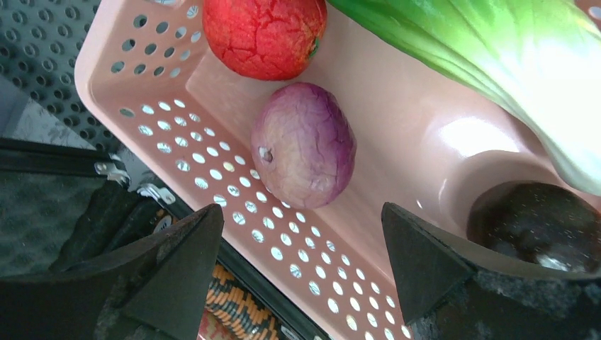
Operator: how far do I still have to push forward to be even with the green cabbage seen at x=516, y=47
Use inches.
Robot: 1.6 in
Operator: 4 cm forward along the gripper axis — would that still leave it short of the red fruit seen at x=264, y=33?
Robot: yes
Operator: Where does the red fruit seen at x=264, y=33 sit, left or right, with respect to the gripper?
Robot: left
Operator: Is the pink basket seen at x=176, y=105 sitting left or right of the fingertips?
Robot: left
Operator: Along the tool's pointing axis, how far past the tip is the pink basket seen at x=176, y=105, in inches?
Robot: 3.6 in
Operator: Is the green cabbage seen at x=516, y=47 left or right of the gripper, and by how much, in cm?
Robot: right 9.0 cm
